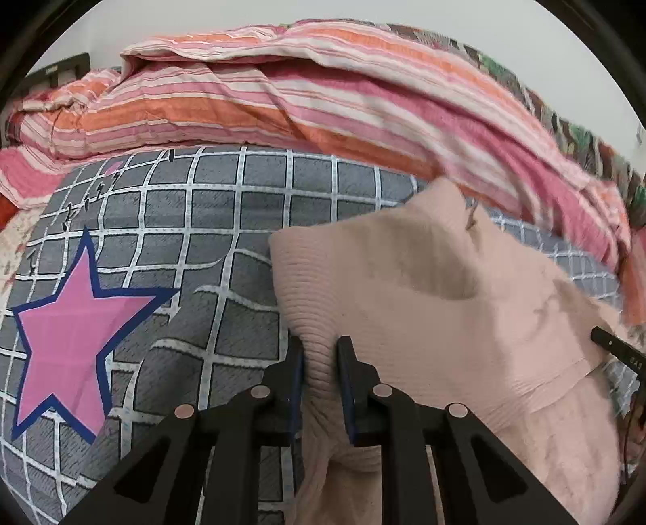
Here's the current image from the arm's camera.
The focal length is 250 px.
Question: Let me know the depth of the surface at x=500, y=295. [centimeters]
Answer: The surface at x=500, y=295 sits about 17.1 cm away.

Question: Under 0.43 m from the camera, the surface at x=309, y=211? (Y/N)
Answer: Y

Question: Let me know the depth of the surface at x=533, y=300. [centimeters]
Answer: I'd say 18.3 cm.

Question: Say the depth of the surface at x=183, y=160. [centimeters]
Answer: Roughly 17.9 cm.

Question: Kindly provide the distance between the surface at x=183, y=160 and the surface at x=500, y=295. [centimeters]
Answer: Estimated: 30.2 cm.

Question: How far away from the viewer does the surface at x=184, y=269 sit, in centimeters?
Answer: The surface at x=184, y=269 sits about 16.0 cm away.

